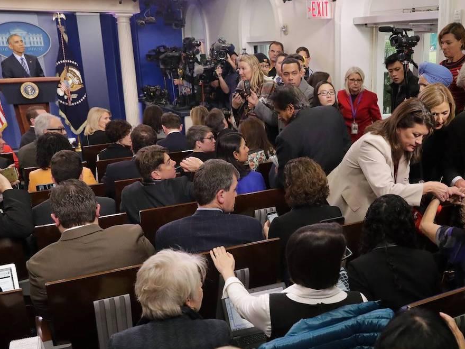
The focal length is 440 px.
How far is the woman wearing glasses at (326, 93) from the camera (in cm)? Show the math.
Opposite edges: (325, 81), (325, 105)
Physical size ≈ 23.9 cm
Size in the image = 105 - 81 = 24 px
Distance from the camera = focal length · physical size / size in the image = 440 · 23.9 / 24 = 438.2 cm
